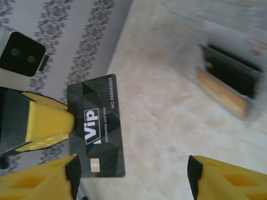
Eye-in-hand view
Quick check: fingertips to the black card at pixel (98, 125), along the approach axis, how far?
50 mm

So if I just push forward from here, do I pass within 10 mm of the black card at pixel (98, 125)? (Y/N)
N

